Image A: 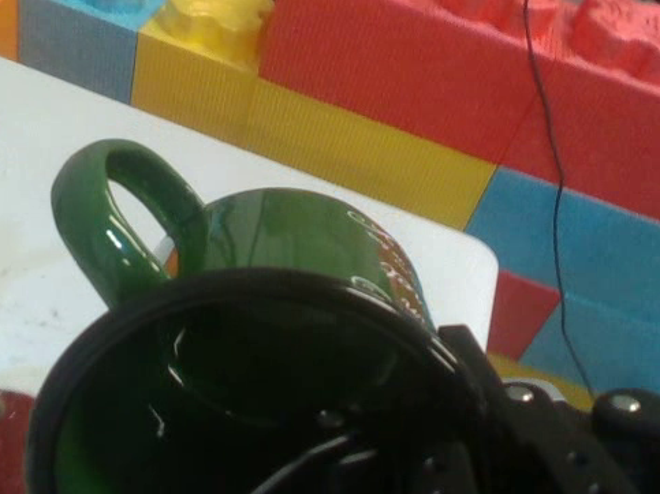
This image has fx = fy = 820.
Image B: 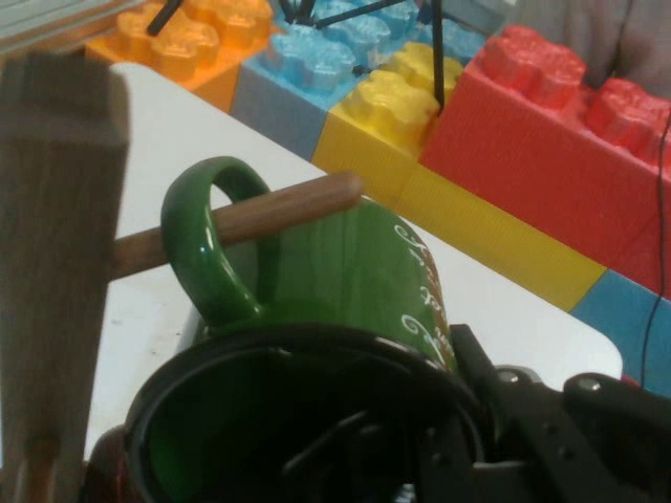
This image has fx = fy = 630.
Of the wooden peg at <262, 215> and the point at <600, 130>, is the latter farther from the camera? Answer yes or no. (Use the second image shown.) yes
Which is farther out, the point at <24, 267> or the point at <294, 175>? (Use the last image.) point at <294, 175>
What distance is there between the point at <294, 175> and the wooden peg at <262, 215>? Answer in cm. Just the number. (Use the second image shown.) 50.2
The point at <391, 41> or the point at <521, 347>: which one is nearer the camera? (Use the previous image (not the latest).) point at <391, 41>
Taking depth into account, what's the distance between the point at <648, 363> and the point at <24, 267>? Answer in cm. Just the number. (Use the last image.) 97.8
